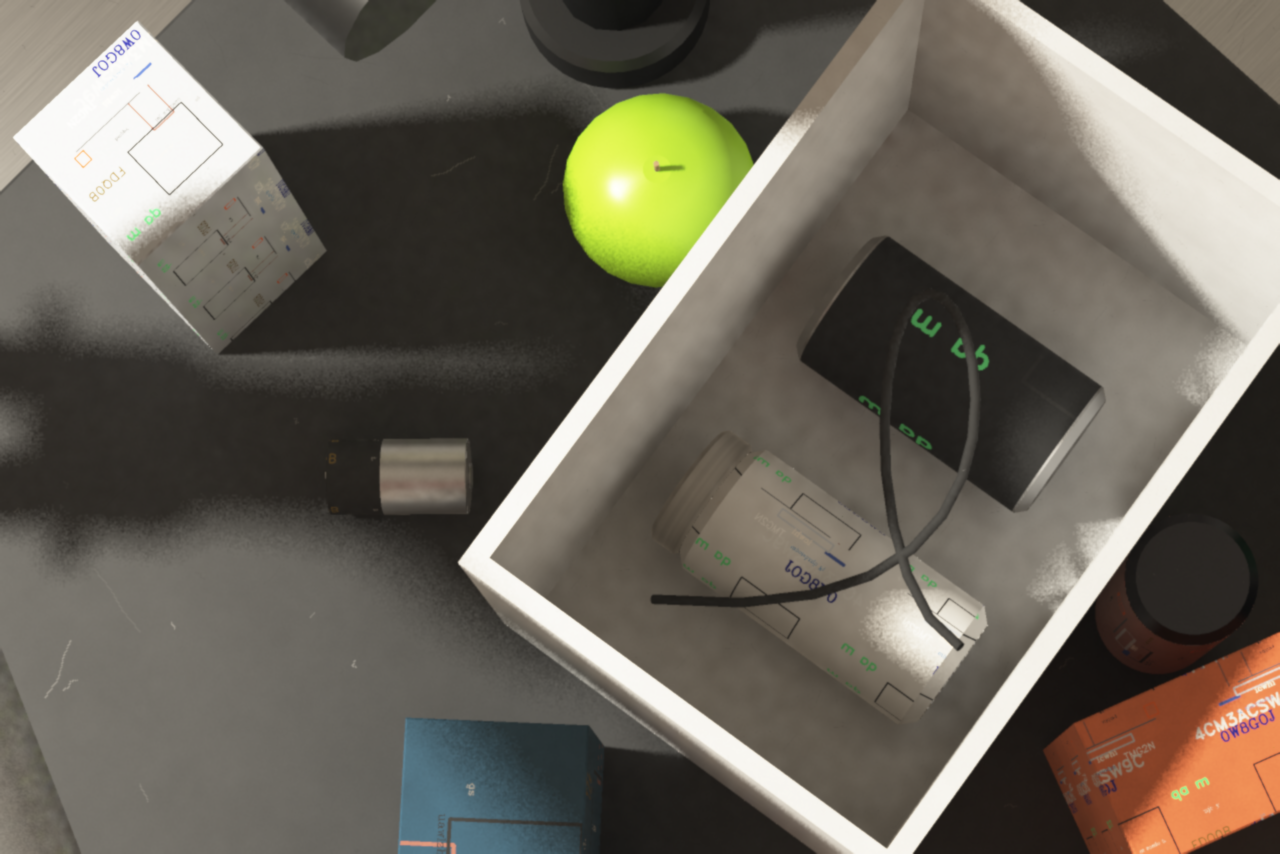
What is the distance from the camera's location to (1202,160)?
128.6 cm

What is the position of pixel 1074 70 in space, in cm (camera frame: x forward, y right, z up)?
(129.1, 16.6, 13.7)

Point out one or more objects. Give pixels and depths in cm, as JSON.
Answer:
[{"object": "can", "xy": [935, 377], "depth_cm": 142.2}]

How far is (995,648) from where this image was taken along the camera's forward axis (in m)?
1.467

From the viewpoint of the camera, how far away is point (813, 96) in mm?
1287

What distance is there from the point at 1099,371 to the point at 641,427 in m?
0.220

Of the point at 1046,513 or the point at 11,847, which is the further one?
the point at 1046,513

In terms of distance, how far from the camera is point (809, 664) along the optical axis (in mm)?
1469

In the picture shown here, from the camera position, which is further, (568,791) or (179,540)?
(179,540)

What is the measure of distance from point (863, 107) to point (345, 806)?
380mm

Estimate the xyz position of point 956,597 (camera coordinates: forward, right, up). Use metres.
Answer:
(1.422, 0.134, -0.072)

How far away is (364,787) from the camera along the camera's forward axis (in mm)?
1472

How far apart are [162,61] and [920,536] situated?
1.185ft

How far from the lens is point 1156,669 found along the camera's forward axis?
4.728 feet

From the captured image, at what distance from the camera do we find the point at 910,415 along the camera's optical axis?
1.434 meters

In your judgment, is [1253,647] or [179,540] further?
[179,540]

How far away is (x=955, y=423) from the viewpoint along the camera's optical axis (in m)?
1.425

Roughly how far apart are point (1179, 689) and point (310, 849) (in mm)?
396
